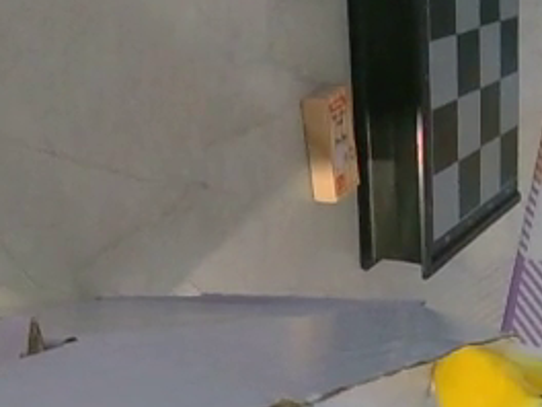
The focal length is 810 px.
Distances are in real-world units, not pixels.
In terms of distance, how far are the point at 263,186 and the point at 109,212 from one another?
4.48 inches

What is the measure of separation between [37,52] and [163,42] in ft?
0.234

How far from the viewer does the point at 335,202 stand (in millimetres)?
486

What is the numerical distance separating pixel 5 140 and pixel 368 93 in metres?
0.262

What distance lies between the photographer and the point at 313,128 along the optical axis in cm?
44.5

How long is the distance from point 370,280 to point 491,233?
23.3 centimetres

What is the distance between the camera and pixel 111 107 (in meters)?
0.320

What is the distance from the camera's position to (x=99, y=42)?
31.1 centimetres

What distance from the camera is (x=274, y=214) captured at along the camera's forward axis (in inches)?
16.90

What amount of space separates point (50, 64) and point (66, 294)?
3.50 inches

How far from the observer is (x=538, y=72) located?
0.810 metres

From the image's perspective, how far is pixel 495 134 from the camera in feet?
1.926

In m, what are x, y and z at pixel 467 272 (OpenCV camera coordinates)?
(0.158, 0.056, 0.688)

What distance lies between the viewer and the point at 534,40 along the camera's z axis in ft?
2.585

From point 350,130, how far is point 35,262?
222 millimetres

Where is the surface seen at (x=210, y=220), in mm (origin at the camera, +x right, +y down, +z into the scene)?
(-29, 8, 383)

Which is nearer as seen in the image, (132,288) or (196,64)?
(132,288)

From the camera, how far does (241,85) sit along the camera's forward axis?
0.395m

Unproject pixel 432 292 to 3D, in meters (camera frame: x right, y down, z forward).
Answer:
(0.119, 0.067, 0.625)
